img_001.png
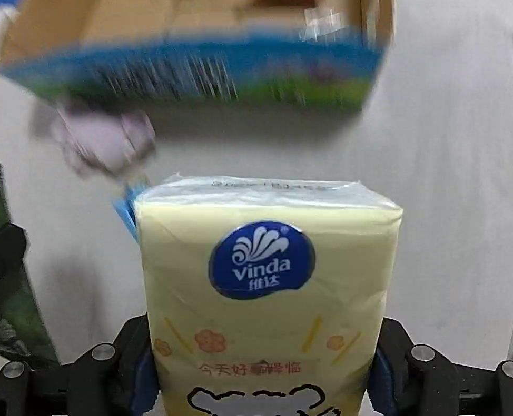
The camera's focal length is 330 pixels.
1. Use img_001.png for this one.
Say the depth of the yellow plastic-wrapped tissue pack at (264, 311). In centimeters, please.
7.6 centimetres
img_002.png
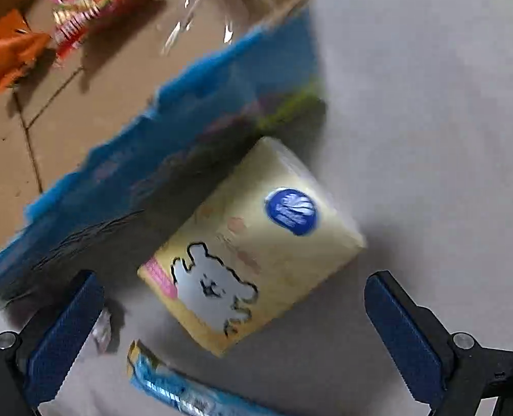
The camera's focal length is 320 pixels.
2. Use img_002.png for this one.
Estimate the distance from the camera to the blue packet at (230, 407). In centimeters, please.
16.7 centimetres
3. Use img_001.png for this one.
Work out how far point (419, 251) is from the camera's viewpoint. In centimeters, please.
23.4 centimetres
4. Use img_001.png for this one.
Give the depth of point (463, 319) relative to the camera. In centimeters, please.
21.3 centimetres
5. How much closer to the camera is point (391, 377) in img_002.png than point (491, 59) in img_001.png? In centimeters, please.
8.9 centimetres
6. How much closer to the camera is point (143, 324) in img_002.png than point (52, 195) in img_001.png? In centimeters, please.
10.8 centimetres
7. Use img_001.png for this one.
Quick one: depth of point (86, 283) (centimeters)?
27.8 centimetres
